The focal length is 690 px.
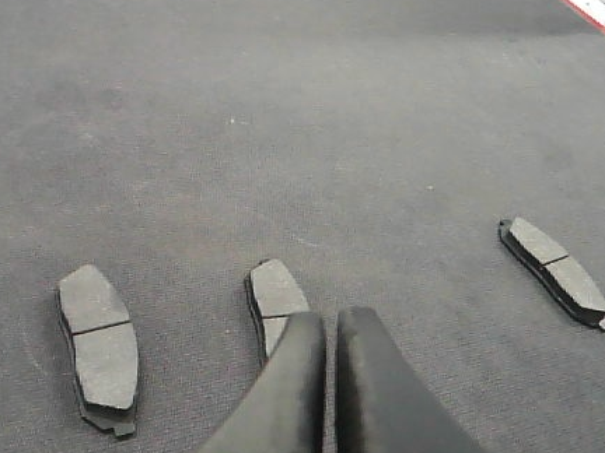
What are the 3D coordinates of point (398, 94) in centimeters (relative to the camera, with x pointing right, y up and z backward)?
(9.7, 13.4, -69.1)

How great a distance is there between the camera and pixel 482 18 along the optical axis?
0.888 meters

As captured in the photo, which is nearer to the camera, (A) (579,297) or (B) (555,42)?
(A) (579,297)

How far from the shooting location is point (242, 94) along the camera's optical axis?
24.70 inches

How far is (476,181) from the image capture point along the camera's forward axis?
23.87 inches

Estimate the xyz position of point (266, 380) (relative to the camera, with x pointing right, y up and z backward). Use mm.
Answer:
(-5, -22, -102)

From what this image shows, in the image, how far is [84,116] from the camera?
55.3 cm

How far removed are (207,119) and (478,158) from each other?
250 mm

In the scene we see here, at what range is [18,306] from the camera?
41.1 cm

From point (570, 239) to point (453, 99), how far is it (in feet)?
0.683

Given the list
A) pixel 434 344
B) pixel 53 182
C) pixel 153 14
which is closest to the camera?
pixel 434 344

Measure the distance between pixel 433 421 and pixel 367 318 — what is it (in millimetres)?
35

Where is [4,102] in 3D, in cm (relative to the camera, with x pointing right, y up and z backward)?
(-23.0, 9.7, -54.4)

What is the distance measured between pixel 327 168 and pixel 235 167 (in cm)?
7.7

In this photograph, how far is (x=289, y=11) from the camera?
30.52 inches

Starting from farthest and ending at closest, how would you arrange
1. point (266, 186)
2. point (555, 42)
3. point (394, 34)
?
point (555, 42), point (394, 34), point (266, 186)

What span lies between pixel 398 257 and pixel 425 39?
1.268 feet

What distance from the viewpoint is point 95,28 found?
65.7 centimetres

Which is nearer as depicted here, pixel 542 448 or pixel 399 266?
pixel 542 448

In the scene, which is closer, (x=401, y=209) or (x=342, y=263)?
(x=342, y=263)

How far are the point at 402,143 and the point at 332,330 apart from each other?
25.2 cm

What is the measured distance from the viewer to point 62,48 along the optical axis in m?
0.619

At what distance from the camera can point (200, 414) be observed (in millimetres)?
386
